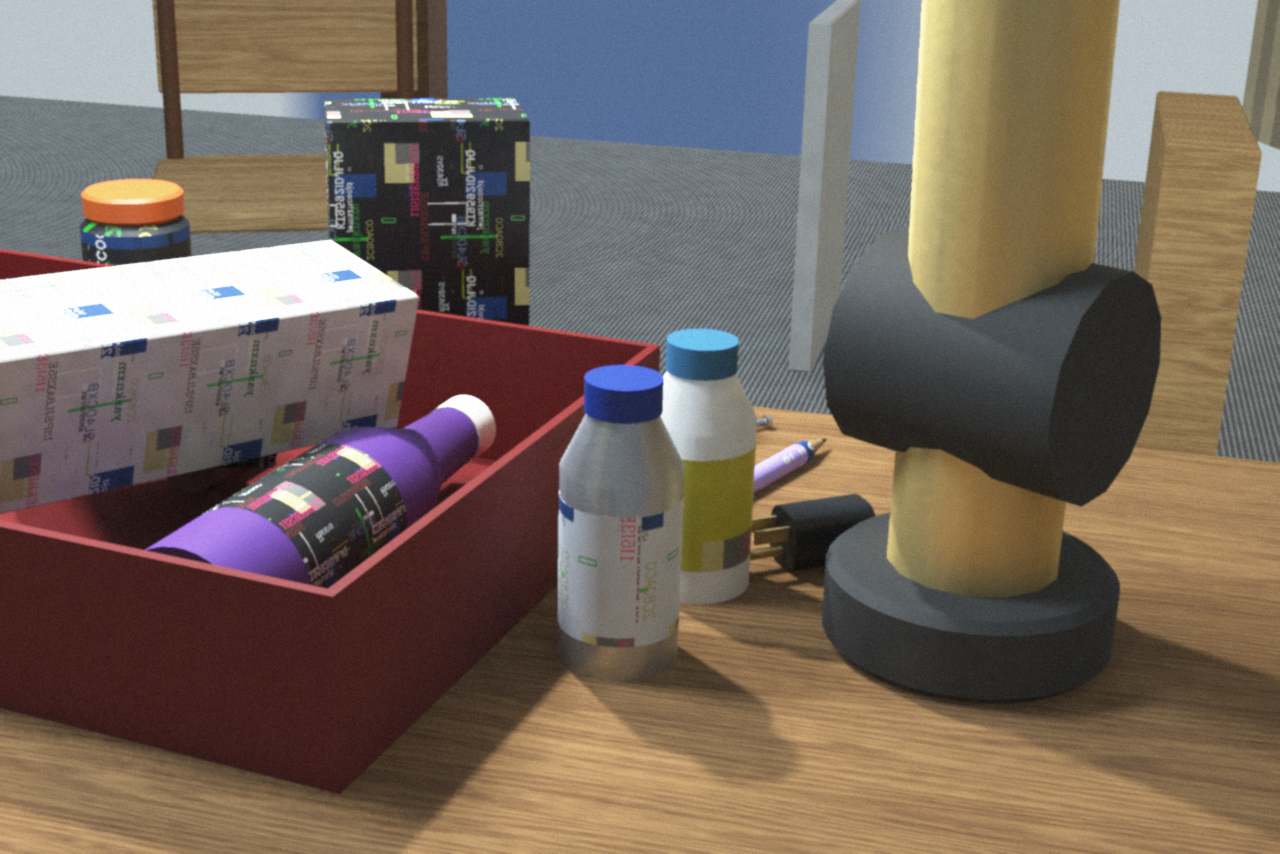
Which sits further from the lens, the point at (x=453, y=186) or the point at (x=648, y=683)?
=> The point at (x=453, y=186)
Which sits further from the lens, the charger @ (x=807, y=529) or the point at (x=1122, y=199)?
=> The point at (x=1122, y=199)
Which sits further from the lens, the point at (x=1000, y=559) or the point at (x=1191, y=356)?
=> The point at (x=1191, y=356)
